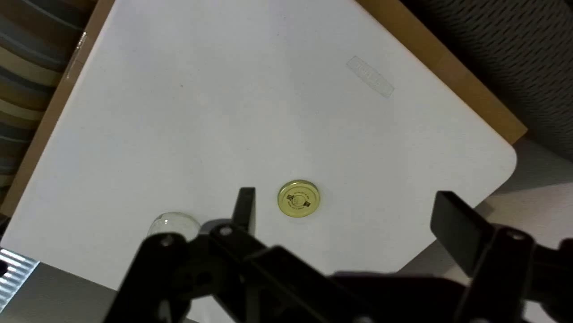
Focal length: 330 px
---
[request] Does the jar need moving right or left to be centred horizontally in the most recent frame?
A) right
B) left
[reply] A
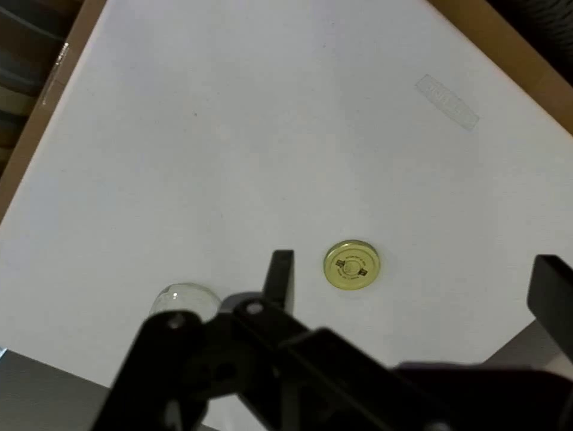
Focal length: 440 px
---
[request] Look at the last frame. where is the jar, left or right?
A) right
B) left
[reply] B
